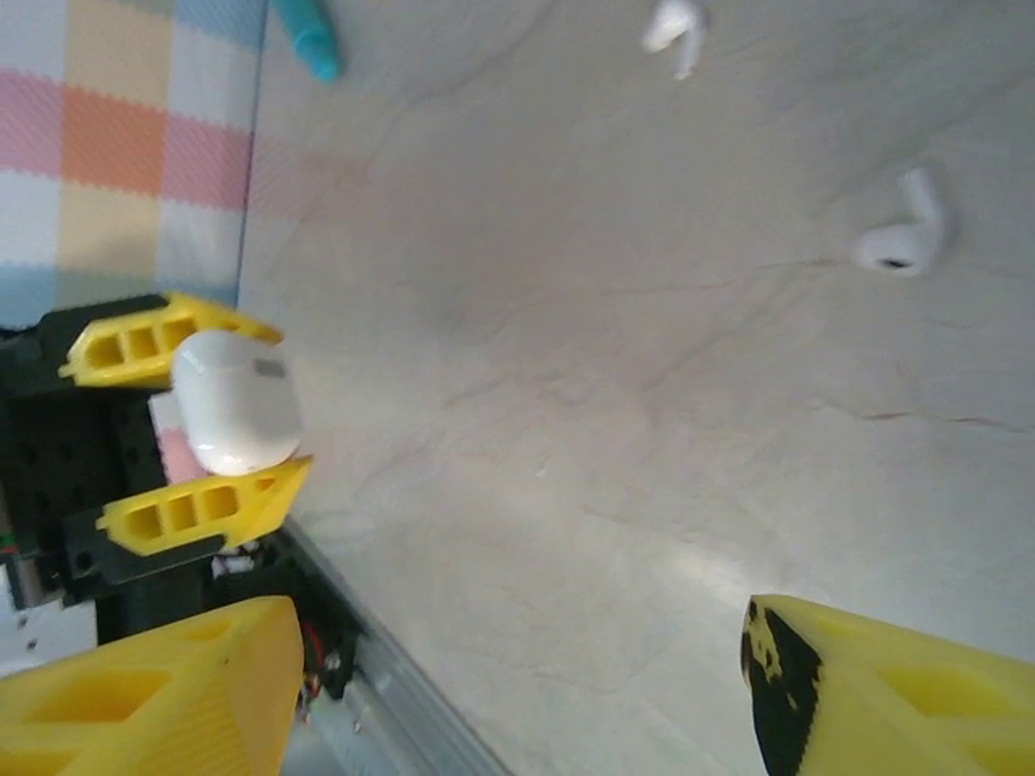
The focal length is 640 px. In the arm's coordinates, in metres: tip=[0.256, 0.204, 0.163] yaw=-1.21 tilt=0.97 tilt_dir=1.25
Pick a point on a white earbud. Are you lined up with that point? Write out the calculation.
White earbud: at (899, 249)
Going straight down, the gripper lands at: (894, 528)
Gap right in the image ≈ 0.012 m
Gap up in the image ≈ 0.082 m
Image right, in the arm's axes = (cos(yaw), sin(yaw)) = (cos(-1.21), sin(-1.21)) = (0.353, -0.936)
Image up, in the arm's axes = (-sin(yaw), cos(yaw)) = (0.936, 0.353)
Move = gap right · image right + gap up · image up = 0.012 · (0.353, -0.936) + 0.082 · (0.936, 0.353) = (0.081, 0.018) m
New position = tip + move = (0.256, 0.204) + (0.081, 0.018) = (0.337, 0.222) m
Length of the move = √(0.081² + 0.018²) = 0.083 m
Lined up (within 0.02 m)? 0.083 ≥ 0.02, so no
